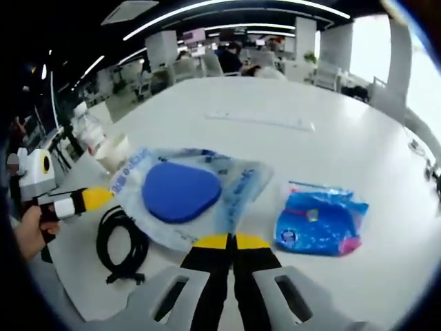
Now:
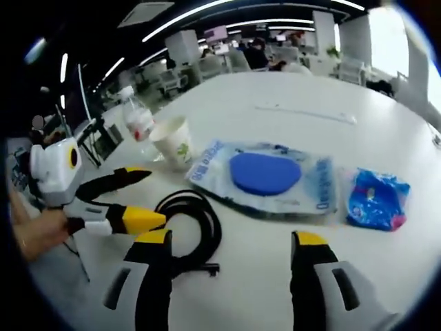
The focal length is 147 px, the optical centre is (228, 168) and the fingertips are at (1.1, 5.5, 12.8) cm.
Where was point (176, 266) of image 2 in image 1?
[113, 272]
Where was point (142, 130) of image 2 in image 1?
[93, 146]
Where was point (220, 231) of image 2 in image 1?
[147, 244]
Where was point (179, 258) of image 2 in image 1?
[115, 266]
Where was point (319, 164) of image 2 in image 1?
[244, 177]
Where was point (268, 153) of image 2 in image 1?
[190, 162]
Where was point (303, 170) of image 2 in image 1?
[223, 187]
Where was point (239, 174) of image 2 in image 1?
[149, 190]
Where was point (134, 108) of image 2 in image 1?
[87, 125]
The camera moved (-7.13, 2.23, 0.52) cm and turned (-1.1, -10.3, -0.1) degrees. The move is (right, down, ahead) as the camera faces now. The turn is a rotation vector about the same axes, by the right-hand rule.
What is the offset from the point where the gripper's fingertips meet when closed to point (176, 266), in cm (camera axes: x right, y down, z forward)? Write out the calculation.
Match in image 1: (113, 272)
Lens distortion: too large to triangulate
Depth by eye ≈ 13.3 cm
Right of the camera ≈ -6.0 cm
Down from the camera ≈ 11.3 cm
From the fingertips = (right, down, depth) − fingertips = (-6.0, 11.3, 13.3) − (1.1, 5.5, 12.8) = (-7.1, 5.8, 0.5) cm
If I closed now, would that point be between the fingertips? no
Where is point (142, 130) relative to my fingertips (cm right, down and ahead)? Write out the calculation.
Match in image 1: (93, 146)
Lens distortion: too large to triangulate
Depth by eye ≈ 24.0 cm
Right of the camera ≈ -16.6 cm
Down from the camera ≈ -7.3 cm
From the fingertips = (right, down, depth) − fingertips = (-16.6, -7.3, 24.0) − (1.1, 5.5, 12.8) = (-17.7, -12.8, 11.2) cm
If I closed now, would that point be between the fingertips? no
